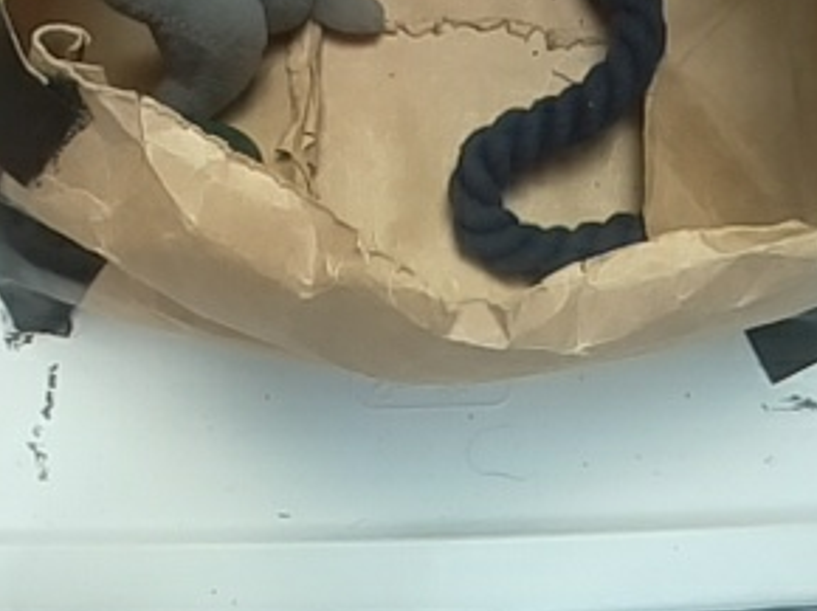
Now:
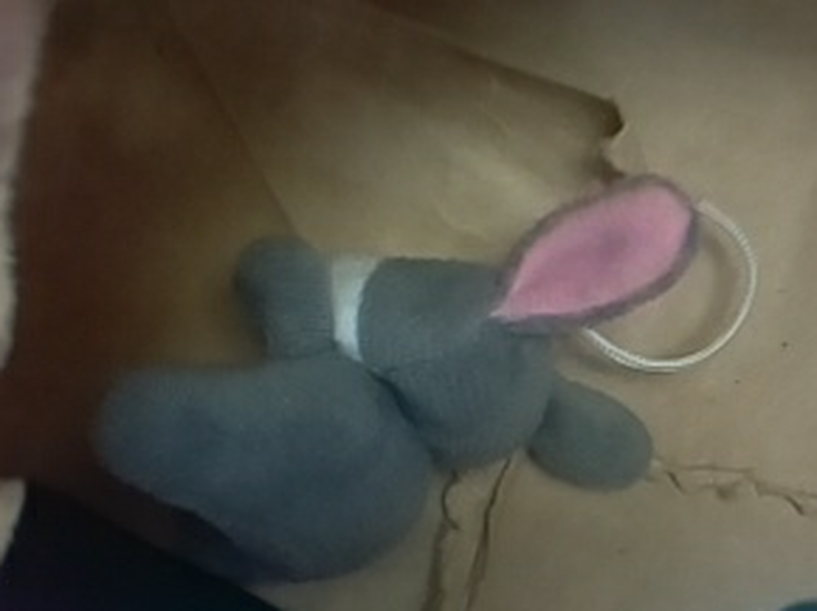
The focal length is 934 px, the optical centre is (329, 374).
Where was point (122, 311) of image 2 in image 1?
[94, 31]
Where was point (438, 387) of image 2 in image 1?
out of view
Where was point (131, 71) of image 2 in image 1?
out of view
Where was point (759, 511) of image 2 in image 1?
[456, 34]
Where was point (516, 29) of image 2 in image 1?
out of view
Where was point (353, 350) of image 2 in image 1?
out of view
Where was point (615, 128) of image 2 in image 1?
out of view
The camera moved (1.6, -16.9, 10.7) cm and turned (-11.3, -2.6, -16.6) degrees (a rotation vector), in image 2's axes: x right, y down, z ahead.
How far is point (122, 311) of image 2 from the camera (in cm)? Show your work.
In image 1: (94, 31)
Lens distortion: small
Corrected for the turn = (94, 31) rotated by (11.3, 2.6, 16.6) degrees = (262, -246)
Parallax in y = -246 - 311 = -557 px
Pixels from centre = -246 - 374 = -620 px
Depth = (focal length * move down - pixels from centre * move ahead) / parallax = (934 * (-16.9) - (-620) * 10.7) / (-557) = (-15784.6 - (-6634)) / (-557) = -9150.6 / (-557) = 16.4 cm
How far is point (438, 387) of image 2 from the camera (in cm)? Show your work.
In image 1: out of view, so can't triangulate
Depth by eye: about 12.5 cm
